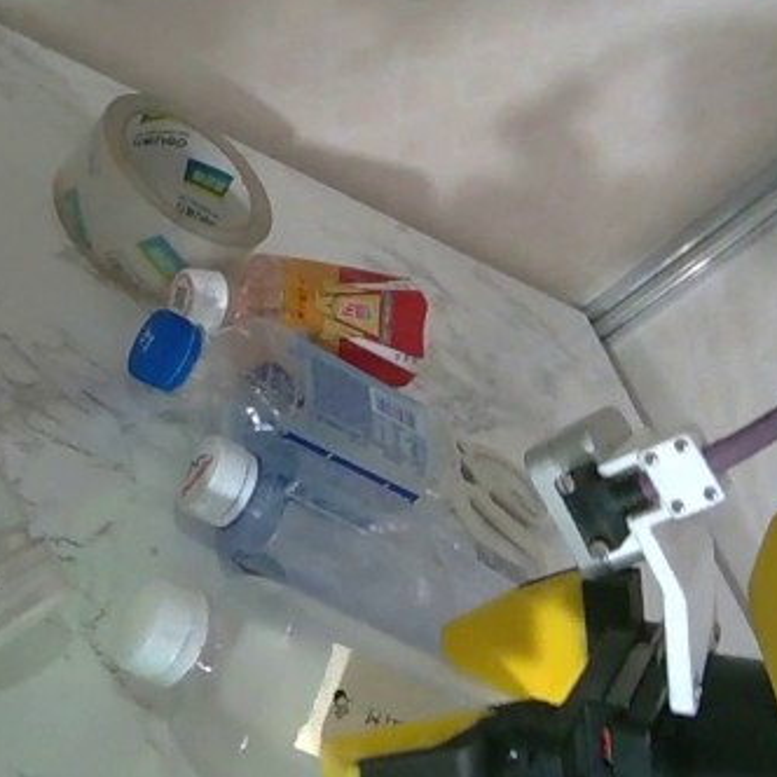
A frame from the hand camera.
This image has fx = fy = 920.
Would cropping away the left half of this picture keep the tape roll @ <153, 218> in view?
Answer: no
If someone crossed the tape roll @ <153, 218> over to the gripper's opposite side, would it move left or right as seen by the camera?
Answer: right
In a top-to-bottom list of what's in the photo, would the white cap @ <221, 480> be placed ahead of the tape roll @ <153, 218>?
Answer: no
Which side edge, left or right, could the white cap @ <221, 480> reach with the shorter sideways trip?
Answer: left
